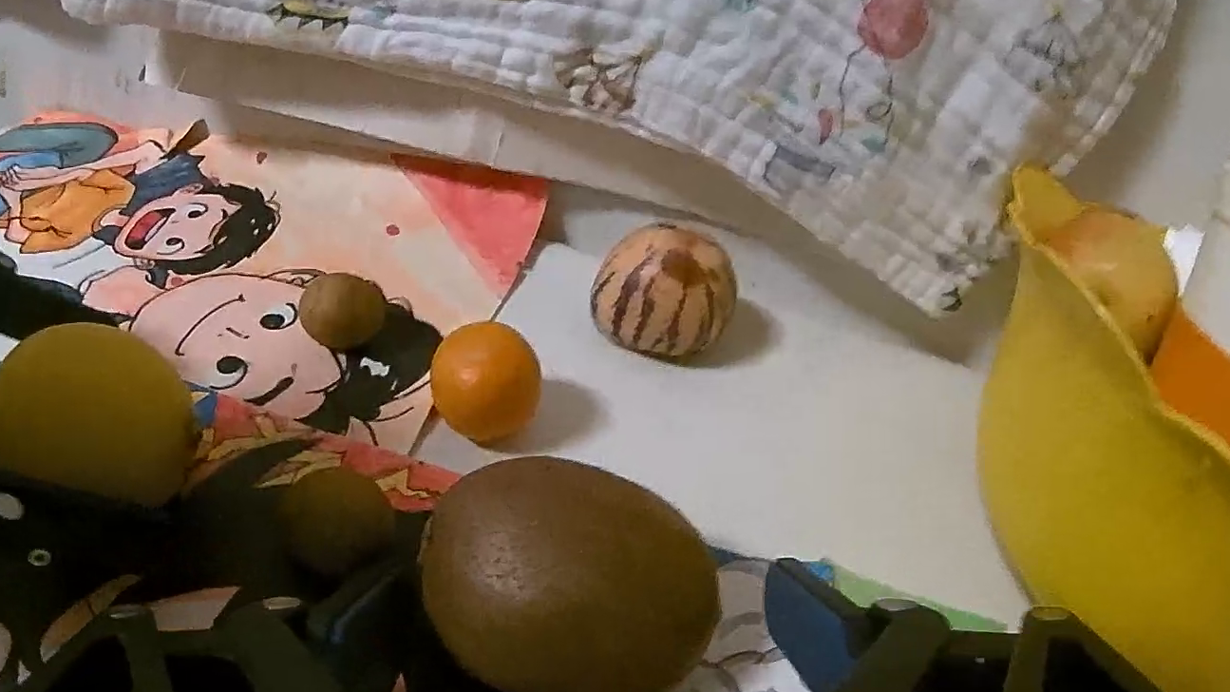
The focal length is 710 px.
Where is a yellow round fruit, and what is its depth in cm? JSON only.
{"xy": [84, 407], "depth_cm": 13.4}
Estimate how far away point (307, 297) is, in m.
0.23
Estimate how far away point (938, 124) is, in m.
0.22
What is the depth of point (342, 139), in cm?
30.9
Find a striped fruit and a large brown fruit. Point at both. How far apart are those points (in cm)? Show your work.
Striped fruit: pixel (664, 291), depth ~ 23.9 cm
Large brown fruit: pixel (569, 586), depth ~ 12.6 cm
Gap across the image ~ 7.6 cm
Depth gap = 23.9 - 12.6 = 11.3 cm
Straight-line distance = sqrt(gap across the image**2 + depth gap**2) = sqrt(7.6**2 + 11.3**2) = 13.6 cm
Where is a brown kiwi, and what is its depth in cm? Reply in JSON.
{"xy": [336, 514], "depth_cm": 15.3}
